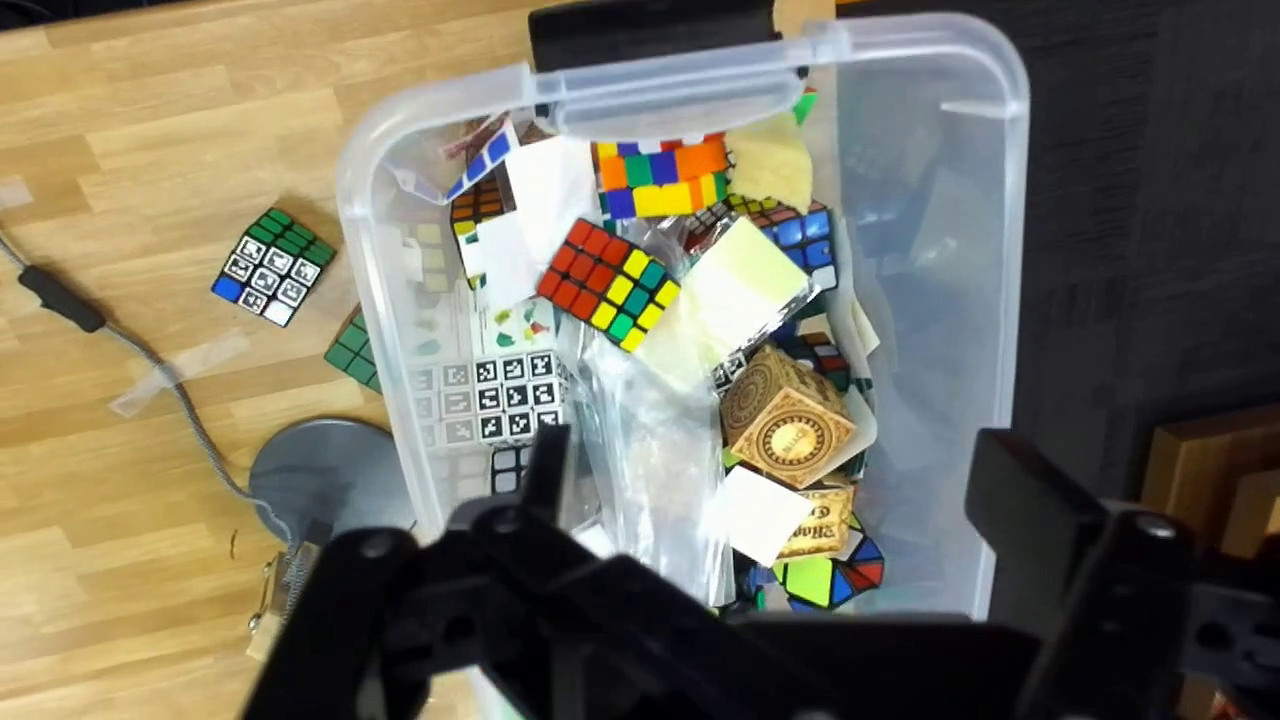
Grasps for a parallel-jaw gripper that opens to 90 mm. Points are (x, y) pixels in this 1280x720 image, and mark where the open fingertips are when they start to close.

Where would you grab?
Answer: [[229, 236], [328, 295]]

